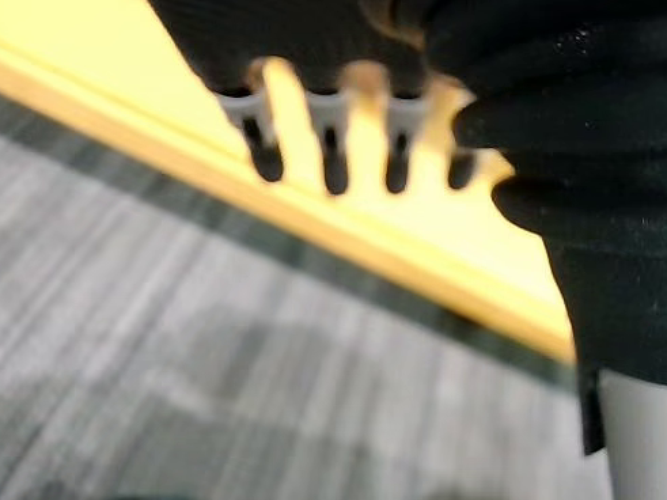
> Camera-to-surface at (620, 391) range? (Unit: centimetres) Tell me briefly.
I'd say 6.8cm.
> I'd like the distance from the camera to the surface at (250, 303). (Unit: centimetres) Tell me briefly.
Its depth is about 49.6cm.
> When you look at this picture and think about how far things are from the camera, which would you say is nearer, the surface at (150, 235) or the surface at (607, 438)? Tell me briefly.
Closer: the surface at (607, 438)
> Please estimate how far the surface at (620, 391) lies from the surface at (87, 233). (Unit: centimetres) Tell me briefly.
53.2cm
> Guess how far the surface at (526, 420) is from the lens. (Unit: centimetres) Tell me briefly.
I'd say 53.6cm.
